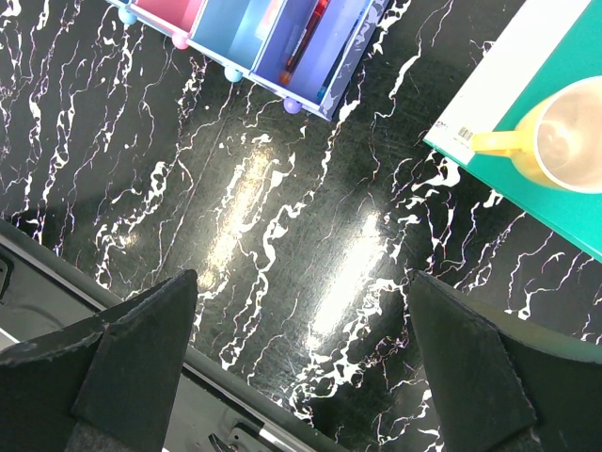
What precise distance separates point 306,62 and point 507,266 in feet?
0.99

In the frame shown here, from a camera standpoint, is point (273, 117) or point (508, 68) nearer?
point (508, 68)

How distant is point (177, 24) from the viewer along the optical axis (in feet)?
1.41

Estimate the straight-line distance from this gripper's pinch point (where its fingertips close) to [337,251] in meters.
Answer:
0.28

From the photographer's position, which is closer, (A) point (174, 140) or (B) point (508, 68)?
(B) point (508, 68)

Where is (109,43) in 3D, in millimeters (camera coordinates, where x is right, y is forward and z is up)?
(-249, 465, 237)

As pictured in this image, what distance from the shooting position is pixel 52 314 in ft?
1.79

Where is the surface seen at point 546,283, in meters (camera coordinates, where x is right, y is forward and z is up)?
(0.246, 0.371, -0.055)

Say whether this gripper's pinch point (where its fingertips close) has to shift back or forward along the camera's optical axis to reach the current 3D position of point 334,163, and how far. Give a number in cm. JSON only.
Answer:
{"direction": "forward", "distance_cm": 26.2}

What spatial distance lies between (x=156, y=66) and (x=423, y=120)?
0.33m

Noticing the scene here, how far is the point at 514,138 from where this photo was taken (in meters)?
0.28

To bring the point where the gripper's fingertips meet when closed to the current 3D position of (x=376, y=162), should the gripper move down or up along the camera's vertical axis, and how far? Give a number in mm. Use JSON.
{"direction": "up", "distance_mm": 92}

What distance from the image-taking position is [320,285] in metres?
0.43

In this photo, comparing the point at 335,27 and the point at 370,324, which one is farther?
the point at 370,324

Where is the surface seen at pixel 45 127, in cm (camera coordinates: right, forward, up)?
(-36.1, 50.8, 14.3)

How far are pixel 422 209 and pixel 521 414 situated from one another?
0.34 m

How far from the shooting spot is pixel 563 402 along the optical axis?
0.195 feet

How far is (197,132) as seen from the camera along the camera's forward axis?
449 mm

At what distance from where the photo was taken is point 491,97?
0.36 m

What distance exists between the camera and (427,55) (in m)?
0.37

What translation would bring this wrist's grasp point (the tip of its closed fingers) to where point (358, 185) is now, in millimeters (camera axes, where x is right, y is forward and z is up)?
(61, 258, 69)

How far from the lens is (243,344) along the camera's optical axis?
471mm

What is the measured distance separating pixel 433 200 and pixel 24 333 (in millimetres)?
625

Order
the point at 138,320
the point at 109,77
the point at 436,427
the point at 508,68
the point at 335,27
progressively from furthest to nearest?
the point at 109,77 → the point at 436,427 → the point at 335,27 → the point at 508,68 → the point at 138,320

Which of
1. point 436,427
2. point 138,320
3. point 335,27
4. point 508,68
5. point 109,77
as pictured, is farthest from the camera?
point 109,77

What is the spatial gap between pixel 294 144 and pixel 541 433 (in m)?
0.38

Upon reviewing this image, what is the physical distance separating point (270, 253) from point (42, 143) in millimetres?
366
